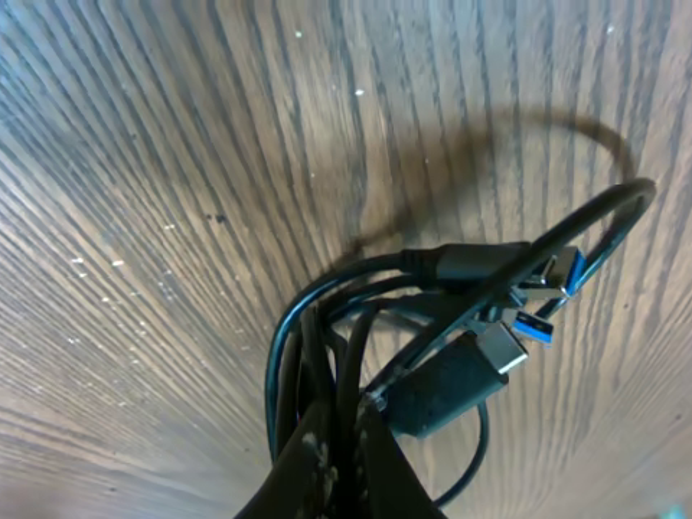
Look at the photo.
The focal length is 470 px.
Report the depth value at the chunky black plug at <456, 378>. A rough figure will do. About 11 cm.
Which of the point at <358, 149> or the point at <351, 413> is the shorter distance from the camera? The point at <351, 413>.
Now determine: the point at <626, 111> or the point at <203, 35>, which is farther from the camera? The point at <626, 111>.
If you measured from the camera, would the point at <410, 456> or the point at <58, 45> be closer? The point at <58, 45>.
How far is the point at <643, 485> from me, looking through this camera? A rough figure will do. About 54 cm.
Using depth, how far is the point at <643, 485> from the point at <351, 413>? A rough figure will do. About 62 cm.
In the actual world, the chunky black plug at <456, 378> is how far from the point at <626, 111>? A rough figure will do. About 8 cm.
